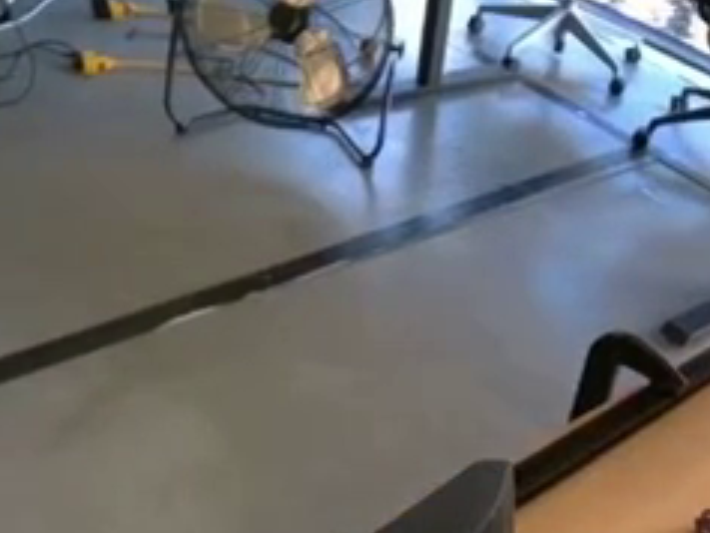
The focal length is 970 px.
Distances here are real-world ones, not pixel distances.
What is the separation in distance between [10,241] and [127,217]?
0.257 metres

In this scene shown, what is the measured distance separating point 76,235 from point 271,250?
422 mm

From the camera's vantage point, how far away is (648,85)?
3.498 meters

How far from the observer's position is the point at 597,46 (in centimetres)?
345.9

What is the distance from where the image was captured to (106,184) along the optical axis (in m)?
2.571

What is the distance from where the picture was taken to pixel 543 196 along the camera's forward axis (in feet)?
9.199

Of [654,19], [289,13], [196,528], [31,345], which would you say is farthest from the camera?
[654,19]

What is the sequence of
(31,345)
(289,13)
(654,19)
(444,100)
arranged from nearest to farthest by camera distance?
(31,345) → (289,13) → (444,100) → (654,19)

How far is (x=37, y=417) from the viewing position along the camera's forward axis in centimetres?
187.7

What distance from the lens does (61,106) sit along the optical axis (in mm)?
2888

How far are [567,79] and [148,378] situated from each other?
2.148m

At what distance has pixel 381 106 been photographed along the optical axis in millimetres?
3002

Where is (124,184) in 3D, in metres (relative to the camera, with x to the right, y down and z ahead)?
(-0.541, -0.196, 2.580)

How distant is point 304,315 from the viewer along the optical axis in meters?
2.201

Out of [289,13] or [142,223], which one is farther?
[289,13]

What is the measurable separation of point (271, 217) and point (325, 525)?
102.3cm

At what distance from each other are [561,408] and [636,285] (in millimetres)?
585

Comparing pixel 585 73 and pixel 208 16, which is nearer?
pixel 208 16

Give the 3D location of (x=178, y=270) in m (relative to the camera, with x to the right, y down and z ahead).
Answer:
(-0.374, 0.014, 2.296)

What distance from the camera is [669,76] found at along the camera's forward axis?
11.584 ft

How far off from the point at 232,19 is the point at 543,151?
0.995 metres

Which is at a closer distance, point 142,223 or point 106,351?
point 106,351

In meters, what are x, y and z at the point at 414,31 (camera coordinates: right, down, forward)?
(0.226, -0.820, 3.491)
